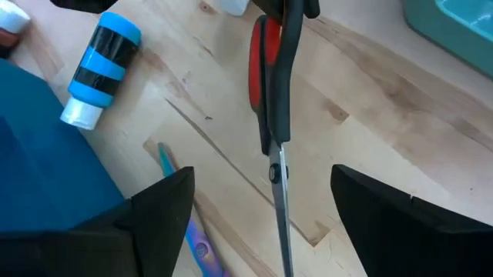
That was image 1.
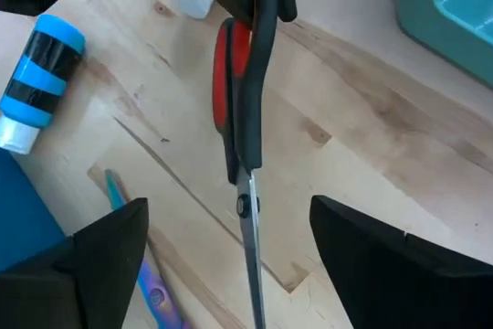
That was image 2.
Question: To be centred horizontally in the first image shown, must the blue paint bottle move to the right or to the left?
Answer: right

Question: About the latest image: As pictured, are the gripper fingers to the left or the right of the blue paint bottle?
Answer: right

